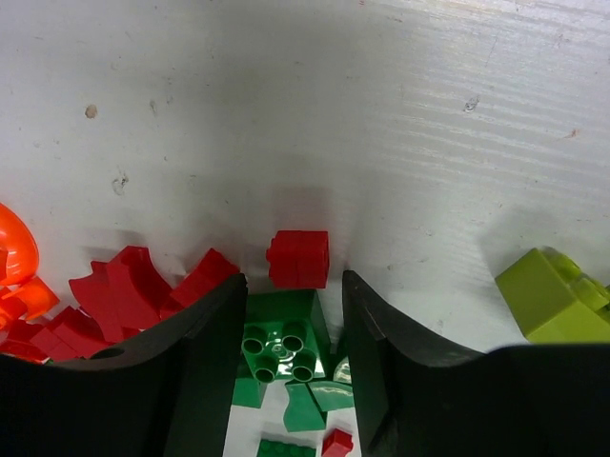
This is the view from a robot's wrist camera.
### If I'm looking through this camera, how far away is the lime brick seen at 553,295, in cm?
Approximately 11.6 centimeters.

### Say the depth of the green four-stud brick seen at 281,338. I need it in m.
Approximately 0.139 meters.

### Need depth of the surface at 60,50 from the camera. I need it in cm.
Approximately 12.5 centimeters.

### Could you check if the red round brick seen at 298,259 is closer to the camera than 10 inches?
Yes.

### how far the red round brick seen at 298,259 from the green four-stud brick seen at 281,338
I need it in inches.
Approximately 1.2 inches.

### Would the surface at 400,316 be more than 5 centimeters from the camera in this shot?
Yes.

